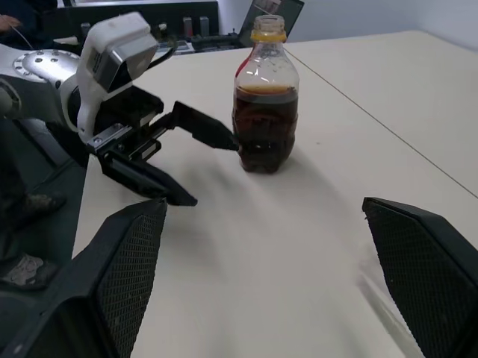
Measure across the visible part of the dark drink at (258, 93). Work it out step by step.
True span ≈ 6.5 cm
Edge pixels: (233, 92), (298, 95)
Span in pixels = √((298 − 233)² + (95 − 92)²) = 65 px
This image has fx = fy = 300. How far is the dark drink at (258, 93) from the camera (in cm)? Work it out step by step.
Distance = focal length × true span / span in pixels = 300 × 6.5 / 65 = 30.0 cm
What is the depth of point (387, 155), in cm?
35.6
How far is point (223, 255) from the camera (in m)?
0.246
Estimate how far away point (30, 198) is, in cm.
113.5
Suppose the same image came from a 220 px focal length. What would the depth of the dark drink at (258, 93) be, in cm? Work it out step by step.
Distance = focal length × true span / span in pixels = 220 × 6.5 / 65 = 22.0 cm
